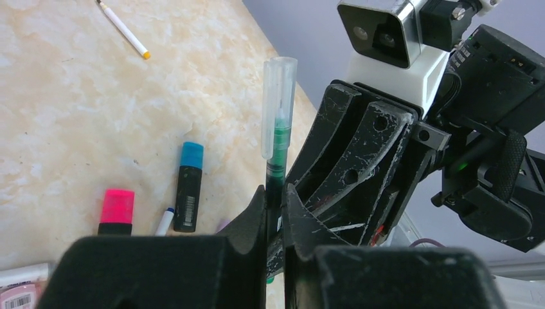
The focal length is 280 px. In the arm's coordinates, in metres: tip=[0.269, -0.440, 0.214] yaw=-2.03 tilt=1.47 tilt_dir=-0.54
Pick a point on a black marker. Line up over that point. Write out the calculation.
Black marker: at (189, 174)
Where the gripper would land: (152, 256)
Error right in the picture ≈ 0.015 m
Error up in the picture ≈ 0.090 m
Picture right, in the arm's axes = (cos(yaw), sin(yaw)) = (cos(-2.03), sin(-2.03)) = (-0.443, -0.896)
Picture up, in the arm's axes = (-sin(yaw), cos(yaw)) = (0.896, -0.443)
Move = error right × picture right + error up × picture up = 0.015 × (-0.443, -0.896) + 0.090 × (0.896, -0.443) = (0.074, -0.053) m
Target = tip + move = (0.269, -0.440) + (0.074, -0.053) = (0.343, -0.493) m
Length of the move = √(0.074² + (-0.053)²) = 0.091 m
Lined up to begin with (within 0.02 m)? 0.091 ≥ 0.02, so no
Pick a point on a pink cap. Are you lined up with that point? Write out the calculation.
Pink cap: at (118, 204)
Where the gripper would land: (152, 256)
Error right in the picture ≈ -0.046 m
Error up in the picture ≈ 0.036 m
Picture right, in the arm's axes = (cos(yaw), sin(yaw)) = (cos(-2.03), sin(-2.03)) = (-0.443, -0.896)
Picture up, in the arm's axes = (-sin(yaw), cos(yaw)) = (0.896, -0.443)
Move = error right × picture right + error up × picture up = -0.046 × (-0.443, -0.896) + 0.036 × (0.896, -0.443) = (0.053, 0.025) m
Target = tip + move = (0.269, -0.440) + (0.053, 0.025) = (0.322, -0.415) m
Length of the move = √(0.053² + 0.025²) = 0.059 m
Lined up (within 0.02 m)? 0.059 ≥ 0.02, so no
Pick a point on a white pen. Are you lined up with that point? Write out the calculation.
White pen: at (118, 24)
Where the gripper would land: (152, 256)
Error right in the picture ≈ -0.113 m
Error up in the picture ≈ 0.258 m
Picture right, in the arm's axes = (cos(yaw), sin(yaw)) = (cos(-2.03), sin(-2.03)) = (-0.443, -0.896)
Picture up, in the arm's axes = (-sin(yaw), cos(yaw)) = (0.896, -0.443)
Move = error right × picture right + error up × picture up = -0.113 × (-0.443, -0.896) + 0.258 × (0.896, -0.443) = (0.281, -0.013) m
Target = tip + move = (0.269, -0.440) + (0.281, -0.013) = (0.550, -0.453) m
Length of the move = √(0.281² + (-0.013)²) = 0.281 m
Lined up (within 0.02 m)? 0.281 ≥ 0.02, so no
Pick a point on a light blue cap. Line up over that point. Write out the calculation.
Light blue cap: at (191, 148)
Where the gripper would land: (152, 256)
Error right in the picture ≈ 0.010 m
Error up in the picture ≈ 0.123 m
Picture right, in the arm's axes = (cos(yaw), sin(yaw)) = (cos(-2.03), sin(-2.03)) = (-0.443, -0.896)
Picture up, in the arm's axes = (-sin(yaw), cos(yaw)) = (0.896, -0.443)
Move = error right × picture right + error up × picture up = 0.010 × (-0.443, -0.896) + 0.123 × (0.896, -0.443) = (0.106, -0.063) m
Target = tip + move = (0.269, -0.440) + (0.106, -0.063) = (0.375, -0.503) m
Length of the move = √(0.106² + (-0.063)²) = 0.123 m
Lined up to begin with (within 0.02 m)? 0.123 ≥ 0.02, so no
